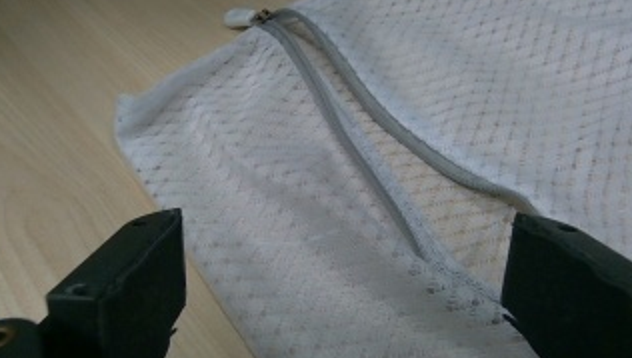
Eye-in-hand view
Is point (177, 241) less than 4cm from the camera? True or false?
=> False.
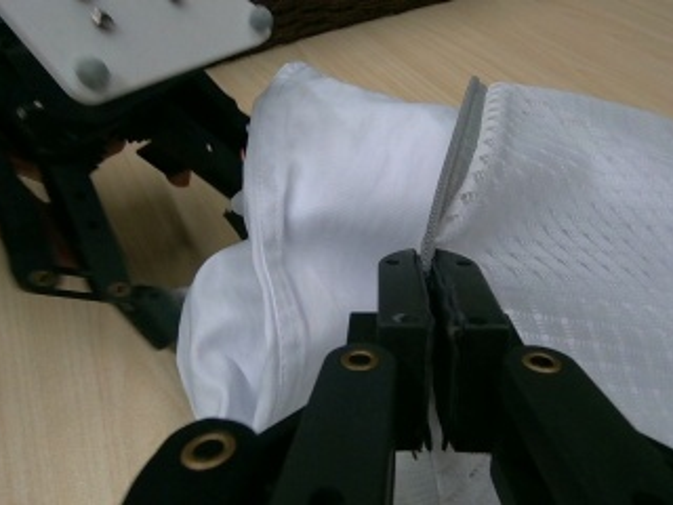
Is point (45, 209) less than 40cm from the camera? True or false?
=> True.
